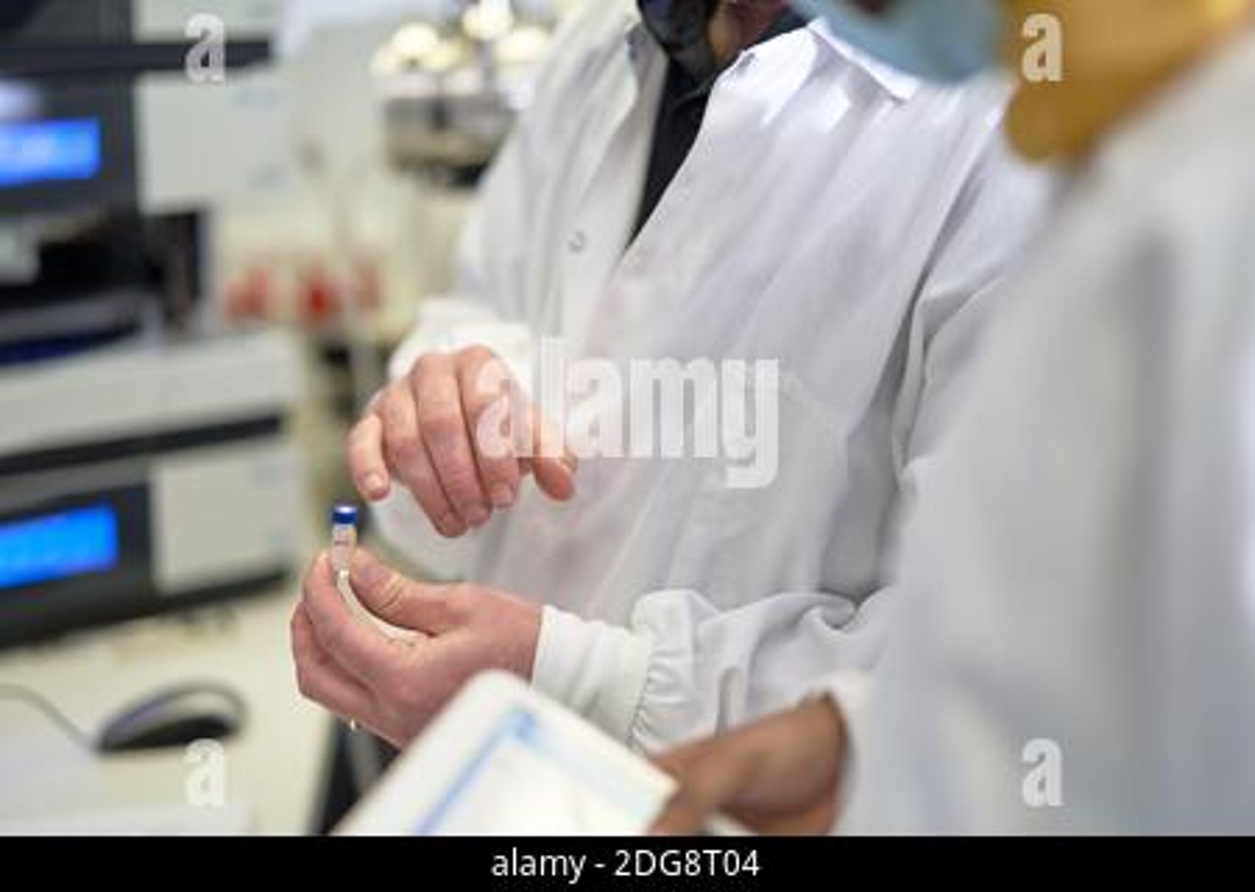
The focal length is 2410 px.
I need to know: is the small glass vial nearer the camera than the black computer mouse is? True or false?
True
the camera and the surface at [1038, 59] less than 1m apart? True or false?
True
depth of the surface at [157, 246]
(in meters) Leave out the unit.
2.02
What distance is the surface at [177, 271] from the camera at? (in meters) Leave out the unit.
2.01
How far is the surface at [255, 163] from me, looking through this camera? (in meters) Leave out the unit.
1.97
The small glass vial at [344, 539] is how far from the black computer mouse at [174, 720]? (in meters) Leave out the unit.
0.60
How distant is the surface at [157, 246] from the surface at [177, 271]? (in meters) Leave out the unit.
0.03
